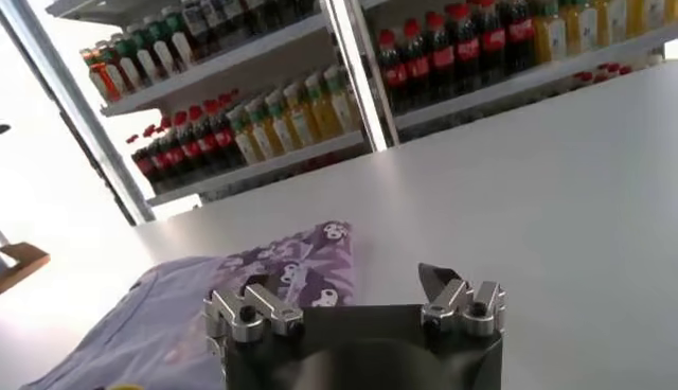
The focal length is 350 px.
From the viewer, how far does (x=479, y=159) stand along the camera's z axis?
0.454 m

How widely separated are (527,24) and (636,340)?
0.987 m

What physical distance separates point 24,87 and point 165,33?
1.434 meters

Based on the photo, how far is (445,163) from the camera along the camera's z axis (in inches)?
18.81

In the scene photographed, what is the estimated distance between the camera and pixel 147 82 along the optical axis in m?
1.230

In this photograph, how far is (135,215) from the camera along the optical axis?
2185 mm

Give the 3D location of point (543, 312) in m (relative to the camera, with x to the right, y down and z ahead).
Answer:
(0.131, 0.073, 0.227)

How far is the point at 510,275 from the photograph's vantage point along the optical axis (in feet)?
0.869

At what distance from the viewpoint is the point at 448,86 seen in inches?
41.03

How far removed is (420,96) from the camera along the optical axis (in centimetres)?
107.2

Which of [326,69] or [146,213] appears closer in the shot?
[326,69]

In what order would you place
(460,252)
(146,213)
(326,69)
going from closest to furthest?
(460,252) → (326,69) → (146,213)

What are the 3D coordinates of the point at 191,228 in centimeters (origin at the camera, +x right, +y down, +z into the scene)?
(-26.5, 5.1, 61.3)

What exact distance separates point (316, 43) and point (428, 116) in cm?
57.8

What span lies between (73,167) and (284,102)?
1747 mm

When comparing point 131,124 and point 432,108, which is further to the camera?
point 131,124

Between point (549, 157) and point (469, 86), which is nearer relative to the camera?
point (549, 157)

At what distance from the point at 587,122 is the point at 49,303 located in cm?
80.6

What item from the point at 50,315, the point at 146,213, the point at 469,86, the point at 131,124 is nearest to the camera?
the point at 50,315

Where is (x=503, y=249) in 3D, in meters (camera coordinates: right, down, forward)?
(0.134, 0.042, 0.291)

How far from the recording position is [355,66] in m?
0.936

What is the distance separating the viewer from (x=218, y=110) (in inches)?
47.99

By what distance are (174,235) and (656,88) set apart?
2.459 ft
